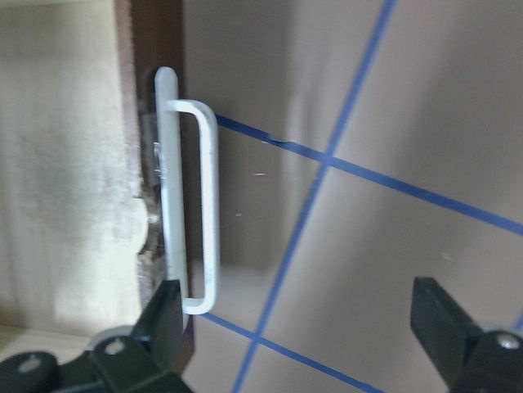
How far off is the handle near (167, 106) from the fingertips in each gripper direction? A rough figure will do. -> Left: 8 cm, then up: 8 cm, then forward: 11 cm.
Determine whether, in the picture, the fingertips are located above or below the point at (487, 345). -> Above.
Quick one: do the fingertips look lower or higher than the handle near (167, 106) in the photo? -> Lower.
